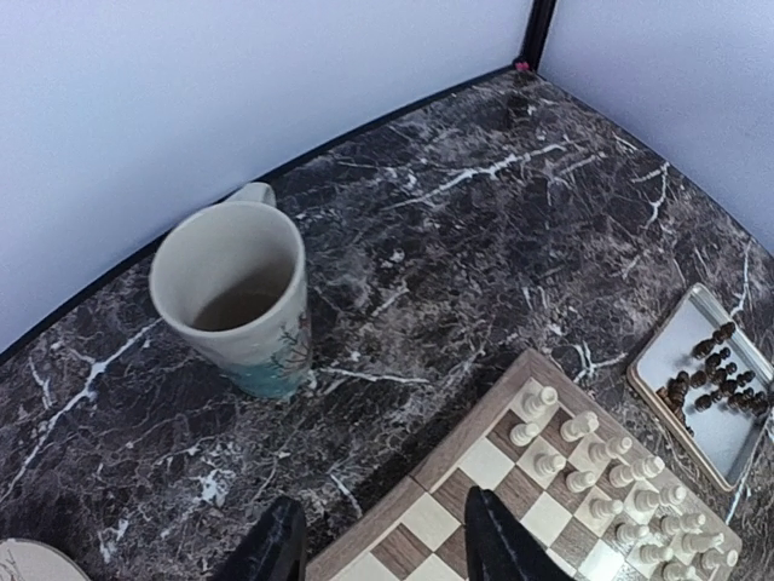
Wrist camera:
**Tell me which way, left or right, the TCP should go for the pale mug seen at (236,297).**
Horizontally, the pale mug seen at (236,297) is offset from the gripper to the left.

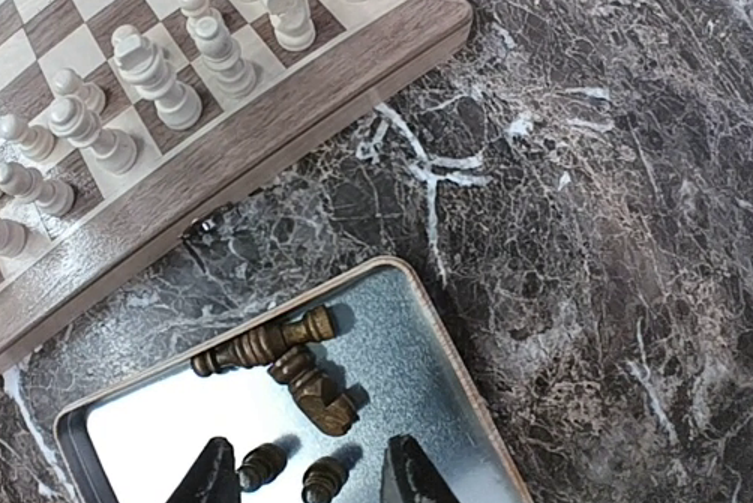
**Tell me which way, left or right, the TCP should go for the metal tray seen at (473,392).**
Horizontally, the metal tray seen at (473,392) is offset from the gripper to the right.

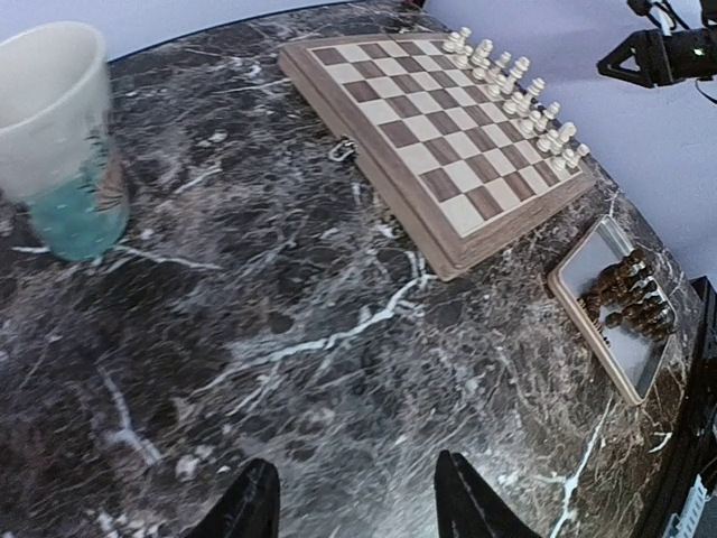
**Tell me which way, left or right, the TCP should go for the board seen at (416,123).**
Horizontally, the board seen at (416,123) is offset from the gripper to the right.

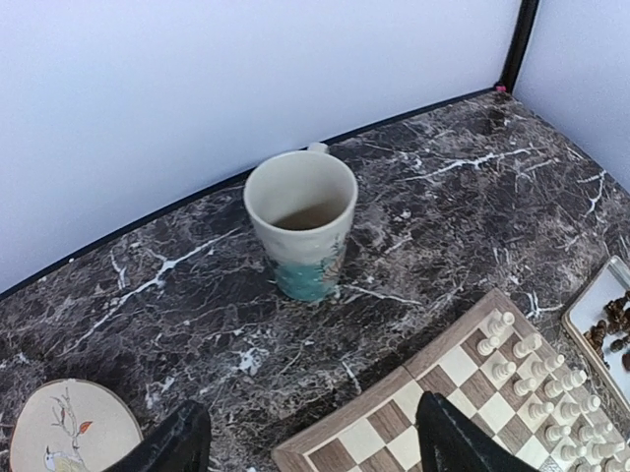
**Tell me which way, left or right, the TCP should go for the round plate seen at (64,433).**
Horizontally, the round plate seen at (64,433) is offset from the gripper to the left.

